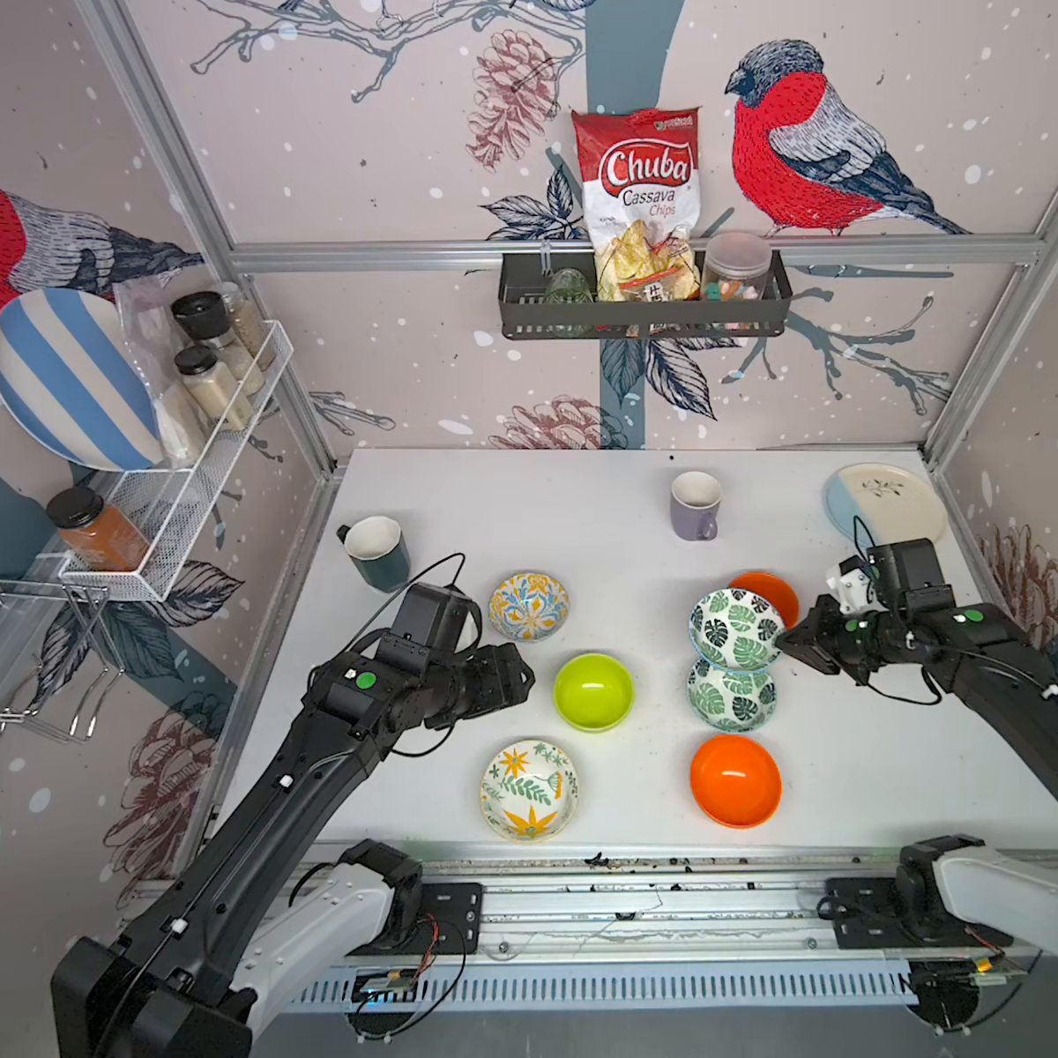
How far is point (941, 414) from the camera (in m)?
1.208
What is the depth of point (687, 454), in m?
1.240
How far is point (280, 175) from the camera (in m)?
0.897
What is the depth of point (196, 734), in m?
0.888
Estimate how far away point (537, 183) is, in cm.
90.4
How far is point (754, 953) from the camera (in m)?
0.730
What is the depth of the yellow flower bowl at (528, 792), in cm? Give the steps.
Edge pixels: (485, 770), (572, 813)
Actual span ≈ 12.1 cm
Span in pixels = sqrt((572 - 485)^2 + (813 - 770)^2) = 97 px
Focal length ≈ 640 px
Depth = focal length * actual span / span in pixels = 640 * 12.1 / 97 = 79.8 cm
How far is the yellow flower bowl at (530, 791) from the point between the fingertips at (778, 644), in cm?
37.1
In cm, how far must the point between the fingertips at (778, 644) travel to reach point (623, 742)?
25.4
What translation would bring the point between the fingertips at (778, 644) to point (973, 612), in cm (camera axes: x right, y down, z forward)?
11.8, -7.6, -22.2
